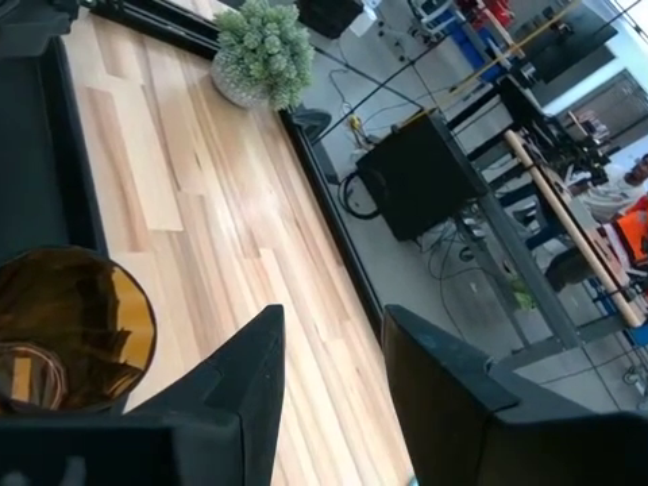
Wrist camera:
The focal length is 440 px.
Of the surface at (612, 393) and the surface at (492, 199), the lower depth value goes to the surface at (492, 199).
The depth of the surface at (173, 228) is 44 cm.
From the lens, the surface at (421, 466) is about 8 cm away.
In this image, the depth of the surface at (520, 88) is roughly 302 cm.
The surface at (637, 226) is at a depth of 310 cm.
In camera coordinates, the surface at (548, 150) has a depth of 301 cm.
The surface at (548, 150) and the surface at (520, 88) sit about 46 cm from each other.
